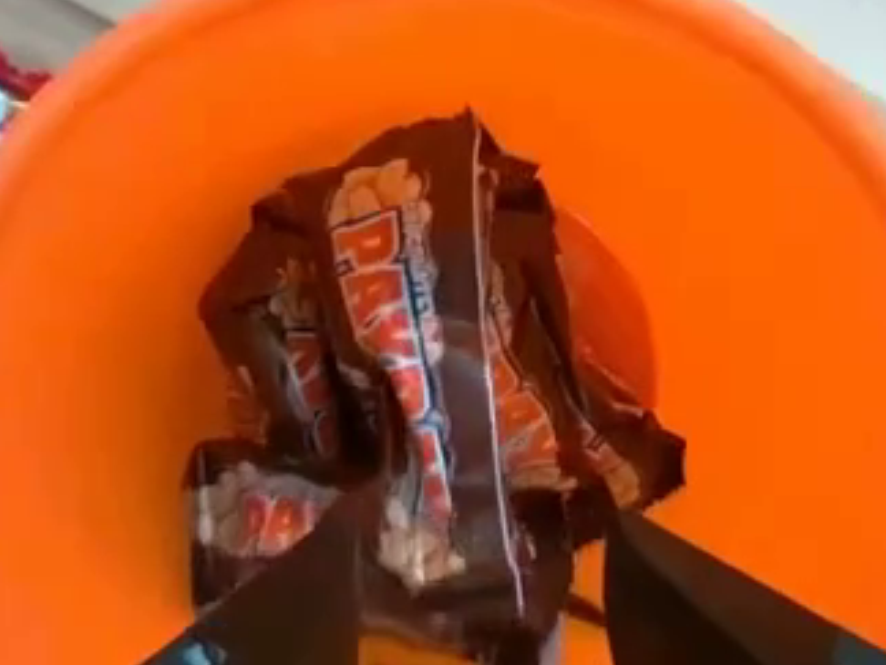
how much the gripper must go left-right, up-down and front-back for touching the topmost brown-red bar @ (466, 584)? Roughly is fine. 0 cm to the left, 3 cm down, 4 cm forward.
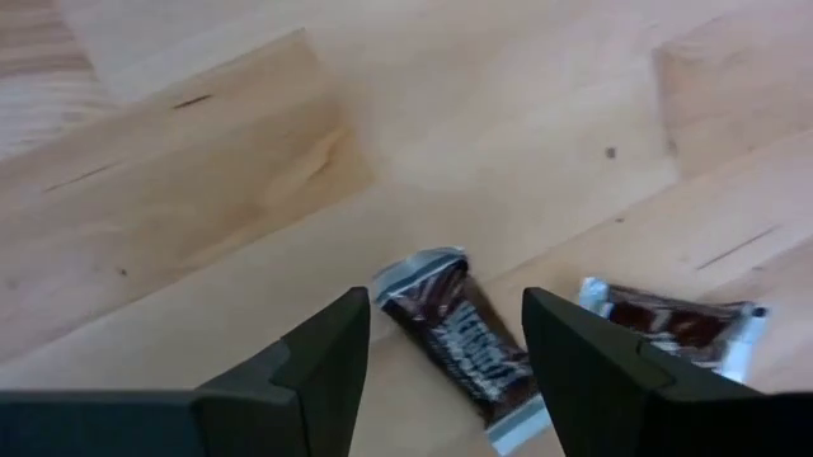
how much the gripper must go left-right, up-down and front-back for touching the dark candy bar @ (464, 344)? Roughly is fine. 1 cm to the right, 2 cm down, 1 cm forward.
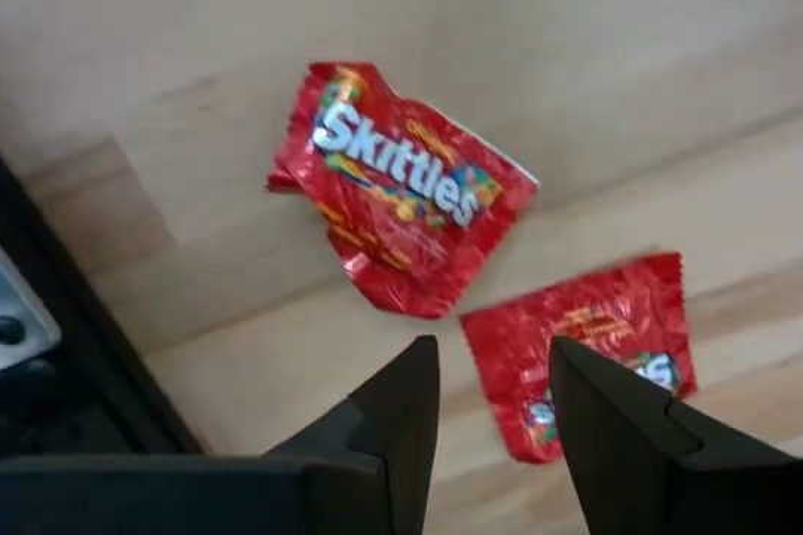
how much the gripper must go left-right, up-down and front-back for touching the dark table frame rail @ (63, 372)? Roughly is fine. 13 cm to the left, 3 cm down, 3 cm forward.
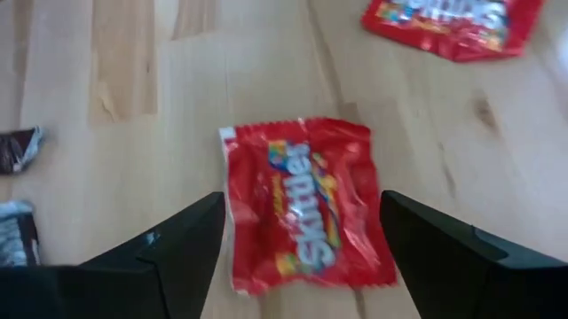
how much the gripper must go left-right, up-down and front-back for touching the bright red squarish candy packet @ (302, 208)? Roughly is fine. 0 cm to the left, 2 cm down, 3 cm forward.
